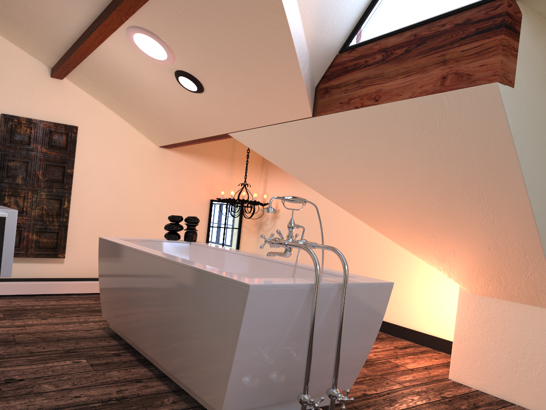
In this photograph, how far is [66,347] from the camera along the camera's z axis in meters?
2.91

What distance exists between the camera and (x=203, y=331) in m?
2.04

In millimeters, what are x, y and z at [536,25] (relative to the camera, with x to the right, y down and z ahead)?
(1186, -892, 2130)

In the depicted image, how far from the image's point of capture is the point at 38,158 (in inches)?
172

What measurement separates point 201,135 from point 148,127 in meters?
0.83

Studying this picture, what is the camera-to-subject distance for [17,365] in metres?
2.53

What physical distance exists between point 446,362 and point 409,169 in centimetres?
153

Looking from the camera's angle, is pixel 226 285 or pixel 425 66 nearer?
pixel 226 285

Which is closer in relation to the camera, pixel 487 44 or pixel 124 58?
pixel 487 44

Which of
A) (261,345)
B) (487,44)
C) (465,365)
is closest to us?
(261,345)

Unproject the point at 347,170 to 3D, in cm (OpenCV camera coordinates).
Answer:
(47, -34, 301)

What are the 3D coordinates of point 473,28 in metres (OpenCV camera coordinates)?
(0.89, -0.87, 2.11)

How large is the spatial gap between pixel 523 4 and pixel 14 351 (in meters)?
3.19

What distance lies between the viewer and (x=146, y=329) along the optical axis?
2626mm

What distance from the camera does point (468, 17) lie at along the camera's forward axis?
2139mm

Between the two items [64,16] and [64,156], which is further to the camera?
[64,156]

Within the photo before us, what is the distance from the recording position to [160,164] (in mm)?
5115

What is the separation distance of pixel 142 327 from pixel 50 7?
7.67 feet

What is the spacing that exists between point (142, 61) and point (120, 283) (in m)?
1.63

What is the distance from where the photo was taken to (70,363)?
264cm

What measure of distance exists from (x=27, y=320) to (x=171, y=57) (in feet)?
7.09

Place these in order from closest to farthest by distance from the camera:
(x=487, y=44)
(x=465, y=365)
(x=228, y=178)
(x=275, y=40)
(x=487, y=44)
(x=275, y=40)
(x=465, y=365)
(x=228, y=178)

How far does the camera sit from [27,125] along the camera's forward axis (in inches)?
170
